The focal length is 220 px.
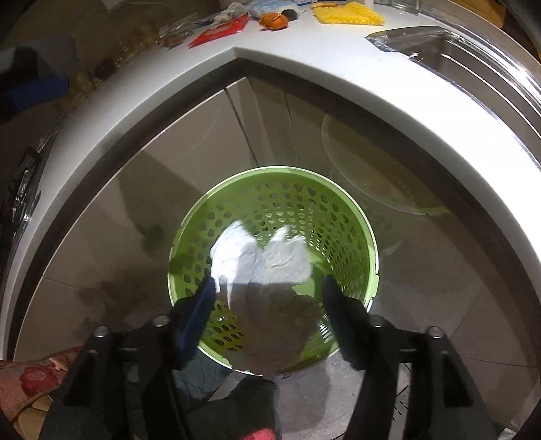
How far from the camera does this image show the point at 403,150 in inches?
5.31

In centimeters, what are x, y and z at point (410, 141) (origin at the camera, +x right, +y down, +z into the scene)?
(9.8, -5.5, 12.1)

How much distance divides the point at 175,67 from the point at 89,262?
337 millimetres

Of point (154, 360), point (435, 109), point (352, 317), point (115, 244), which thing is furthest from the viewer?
point (115, 244)

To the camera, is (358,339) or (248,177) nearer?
(358,339)

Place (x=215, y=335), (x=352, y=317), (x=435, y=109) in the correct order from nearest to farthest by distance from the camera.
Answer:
(x=352, y=317) → (x=435, y=109) → (x=215, y=335)

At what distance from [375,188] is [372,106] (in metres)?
0.105

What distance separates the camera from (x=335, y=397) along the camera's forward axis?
0.648m

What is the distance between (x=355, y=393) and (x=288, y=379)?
0.306 meters

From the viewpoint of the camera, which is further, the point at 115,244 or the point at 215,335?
the point at 115,244

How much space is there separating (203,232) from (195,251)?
0.105 feet

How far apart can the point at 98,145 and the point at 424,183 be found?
12.91 inches

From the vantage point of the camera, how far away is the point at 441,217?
136mm

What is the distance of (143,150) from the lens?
0.237 meters

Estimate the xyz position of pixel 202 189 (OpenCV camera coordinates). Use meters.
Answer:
(-0.117, -0.053, 0.359)

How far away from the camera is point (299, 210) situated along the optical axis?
1.193ft

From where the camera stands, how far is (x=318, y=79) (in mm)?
147

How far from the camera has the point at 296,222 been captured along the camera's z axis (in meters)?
0.405

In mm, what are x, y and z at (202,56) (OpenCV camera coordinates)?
(-86, -209, 206)

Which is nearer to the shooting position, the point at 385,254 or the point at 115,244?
the point at 385,254

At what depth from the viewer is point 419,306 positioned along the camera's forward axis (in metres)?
0.249

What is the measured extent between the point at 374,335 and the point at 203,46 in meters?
0.375

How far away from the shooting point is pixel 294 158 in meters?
0.337
